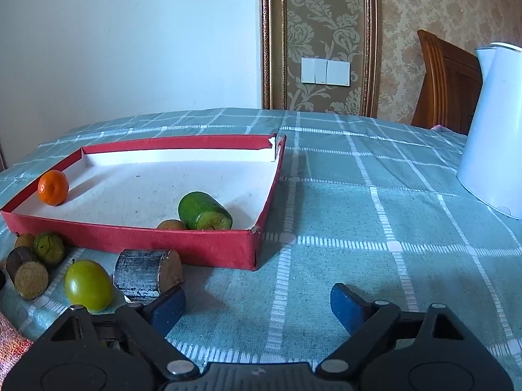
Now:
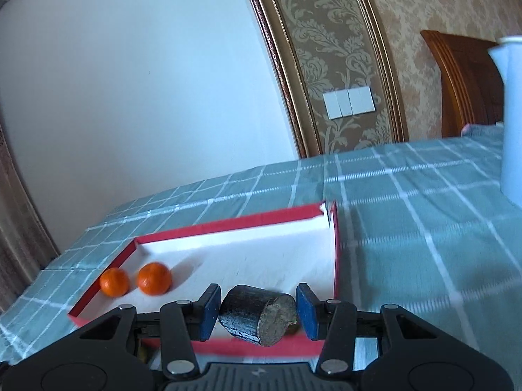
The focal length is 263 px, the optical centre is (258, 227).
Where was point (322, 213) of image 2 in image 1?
[270, 145]
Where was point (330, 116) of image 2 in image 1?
[302, 79]
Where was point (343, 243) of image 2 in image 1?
[284, 176]
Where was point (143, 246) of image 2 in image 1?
[88, 157]
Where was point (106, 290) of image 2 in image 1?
[42, 194]
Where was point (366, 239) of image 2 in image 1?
[309, 178]
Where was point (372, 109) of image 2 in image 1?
[346, 84]
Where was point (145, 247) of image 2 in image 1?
[90, 158]
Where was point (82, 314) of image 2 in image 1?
[15, 211]
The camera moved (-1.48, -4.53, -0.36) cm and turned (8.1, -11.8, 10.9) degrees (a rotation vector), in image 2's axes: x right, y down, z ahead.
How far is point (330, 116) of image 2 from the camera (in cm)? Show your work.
In image 1: (302, 79)
Lens distortion: too large to triangulate
Estimated depth ≈ 78.2 cm
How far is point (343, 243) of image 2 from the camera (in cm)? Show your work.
In image 1: (284, 176)
Lens distortion: small
With the camera's turn undone = (284, 176) rotated by (-8.1, 11.8, -10.9) degrees = (332, 203)
Disparity in y = 203 − 243 = -40 px
Pixels from centre = 203 − 227 = -24 px
Depth = (focal length × move down − pixels from centre × move ahead) ÷ disparity = (263 × (-4.53) − (-24) × (-0.36)) ÷ (-40) = (-1191.39 − 8.64) ÷ (-40) = -1200.03 ÷ (-40) = 30.0 cm
